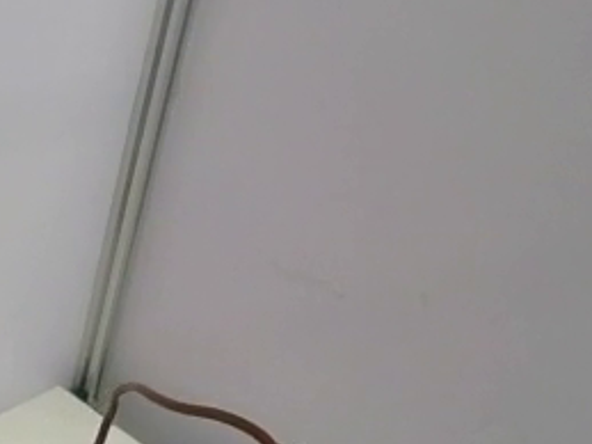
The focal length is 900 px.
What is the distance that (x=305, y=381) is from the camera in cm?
99.6

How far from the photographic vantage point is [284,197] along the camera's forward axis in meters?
0.960

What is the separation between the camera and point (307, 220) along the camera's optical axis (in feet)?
3.121

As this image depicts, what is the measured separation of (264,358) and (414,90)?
349mm

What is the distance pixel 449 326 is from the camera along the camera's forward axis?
2.920ft

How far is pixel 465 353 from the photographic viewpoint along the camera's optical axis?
2.909 ft

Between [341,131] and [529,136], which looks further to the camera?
[341,131]

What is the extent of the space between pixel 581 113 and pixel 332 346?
0.356 meters

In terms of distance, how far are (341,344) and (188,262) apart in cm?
21.1

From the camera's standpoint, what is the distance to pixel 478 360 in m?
0.881

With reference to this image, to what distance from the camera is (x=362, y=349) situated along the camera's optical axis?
37.33 inches

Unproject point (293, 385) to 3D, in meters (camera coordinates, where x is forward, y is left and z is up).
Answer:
(1.005, 0.003, -0.186)

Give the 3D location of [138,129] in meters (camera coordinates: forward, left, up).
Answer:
(1.016, 0.174, 0.099)

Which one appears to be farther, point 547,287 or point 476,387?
point 476,387

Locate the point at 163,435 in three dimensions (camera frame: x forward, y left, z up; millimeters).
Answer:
(1119, 169, -272)

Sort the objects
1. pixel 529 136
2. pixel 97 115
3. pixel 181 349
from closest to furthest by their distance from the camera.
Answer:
pixel 529 136, pixel 97 115, pixel 181 349

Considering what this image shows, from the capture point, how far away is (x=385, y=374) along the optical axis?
3.085 feet

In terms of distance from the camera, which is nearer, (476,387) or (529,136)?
(529,136)

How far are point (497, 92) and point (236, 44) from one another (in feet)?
0.918

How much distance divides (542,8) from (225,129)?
1.156 ft

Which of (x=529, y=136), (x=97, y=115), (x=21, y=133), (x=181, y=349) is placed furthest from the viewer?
(x=181, y=349)

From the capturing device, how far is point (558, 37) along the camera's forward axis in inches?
30.82

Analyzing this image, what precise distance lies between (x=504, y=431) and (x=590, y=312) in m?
0.156
